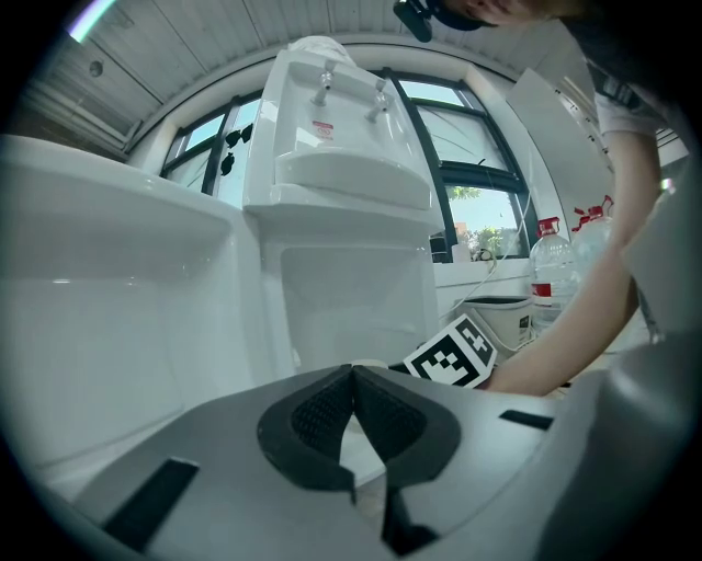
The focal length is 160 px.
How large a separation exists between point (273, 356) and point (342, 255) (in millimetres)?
146

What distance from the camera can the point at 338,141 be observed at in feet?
0.666

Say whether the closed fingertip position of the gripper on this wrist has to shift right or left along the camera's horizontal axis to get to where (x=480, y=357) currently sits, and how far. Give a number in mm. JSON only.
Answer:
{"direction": "right", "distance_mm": 130}

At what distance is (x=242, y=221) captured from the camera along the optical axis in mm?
128

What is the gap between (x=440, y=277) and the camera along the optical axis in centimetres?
60.4

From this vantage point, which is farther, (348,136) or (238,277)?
(348,136)

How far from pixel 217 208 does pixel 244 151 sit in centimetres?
160.8

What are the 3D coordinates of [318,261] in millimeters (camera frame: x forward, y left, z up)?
(206, 37, 28)

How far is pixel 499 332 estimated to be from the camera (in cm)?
35.3

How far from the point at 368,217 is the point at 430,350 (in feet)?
0.539

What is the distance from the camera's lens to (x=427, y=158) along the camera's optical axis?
2.925 feet

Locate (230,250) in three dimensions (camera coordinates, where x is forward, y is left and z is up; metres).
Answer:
(0.121, 0.099, 0.028)

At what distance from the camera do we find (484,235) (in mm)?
1007

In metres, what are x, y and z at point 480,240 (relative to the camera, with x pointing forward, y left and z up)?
(1.006, -0.980, 0.319)

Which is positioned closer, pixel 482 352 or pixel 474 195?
pixel 482 352

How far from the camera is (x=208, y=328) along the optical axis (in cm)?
11.4

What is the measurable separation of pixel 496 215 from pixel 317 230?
1.505m

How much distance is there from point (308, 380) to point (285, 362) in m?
0.097

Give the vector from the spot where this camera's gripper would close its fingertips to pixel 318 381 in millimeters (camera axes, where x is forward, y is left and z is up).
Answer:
(-26, 24, -2)

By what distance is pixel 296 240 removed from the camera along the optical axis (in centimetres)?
18.2

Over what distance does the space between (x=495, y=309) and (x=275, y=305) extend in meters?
0.535

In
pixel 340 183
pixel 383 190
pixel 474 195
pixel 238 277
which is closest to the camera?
pixel 238 277

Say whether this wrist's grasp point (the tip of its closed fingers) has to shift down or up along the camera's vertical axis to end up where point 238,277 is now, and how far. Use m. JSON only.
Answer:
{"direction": "up", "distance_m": 0.058}

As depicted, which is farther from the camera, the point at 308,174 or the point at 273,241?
the point at 273,241

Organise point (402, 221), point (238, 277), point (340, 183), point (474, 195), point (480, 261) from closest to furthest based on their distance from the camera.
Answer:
point (238, 277) < point (340, 183) < point (402, 221) < point (480, 261) < point (474, 195)

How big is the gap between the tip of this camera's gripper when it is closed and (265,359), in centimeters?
9.4

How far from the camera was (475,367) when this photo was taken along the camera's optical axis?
0.132 m
